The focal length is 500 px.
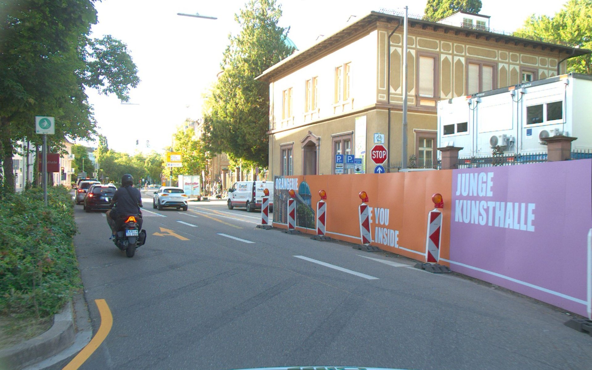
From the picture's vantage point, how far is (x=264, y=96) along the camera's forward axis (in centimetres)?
4379

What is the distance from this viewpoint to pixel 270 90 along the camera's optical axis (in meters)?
41.6

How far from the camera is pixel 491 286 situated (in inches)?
328

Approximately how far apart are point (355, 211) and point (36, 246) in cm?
955

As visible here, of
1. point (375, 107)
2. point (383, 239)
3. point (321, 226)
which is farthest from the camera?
point (375, 107)

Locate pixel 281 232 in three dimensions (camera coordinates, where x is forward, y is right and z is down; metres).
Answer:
(17.71, -0.68, 1.72)

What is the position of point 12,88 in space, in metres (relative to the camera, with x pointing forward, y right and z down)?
(15.48, -8.96, -2.76)

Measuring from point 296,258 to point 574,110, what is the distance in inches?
524

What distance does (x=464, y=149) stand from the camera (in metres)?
23.3

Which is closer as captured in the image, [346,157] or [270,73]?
[346,157]

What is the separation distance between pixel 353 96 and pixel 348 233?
15.6m

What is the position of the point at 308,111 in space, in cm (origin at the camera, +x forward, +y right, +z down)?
(3550, 55, -482)

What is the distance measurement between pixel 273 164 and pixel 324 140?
9.25 meters

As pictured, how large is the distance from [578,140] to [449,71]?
11654mm

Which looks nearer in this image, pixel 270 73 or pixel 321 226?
pixel 321 226

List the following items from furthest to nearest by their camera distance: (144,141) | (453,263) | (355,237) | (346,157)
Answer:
1. (144,141)
2. (346,157)
3. (355,237)
4. (453,263)

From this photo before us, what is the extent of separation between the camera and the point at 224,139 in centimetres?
4205

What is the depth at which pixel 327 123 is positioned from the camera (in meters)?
32.2

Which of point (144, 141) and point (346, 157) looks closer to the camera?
point (346, 157)

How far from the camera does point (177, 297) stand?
6.70 m

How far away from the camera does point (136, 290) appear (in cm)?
708

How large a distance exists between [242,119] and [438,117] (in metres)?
21.2

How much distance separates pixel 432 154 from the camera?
28.9m
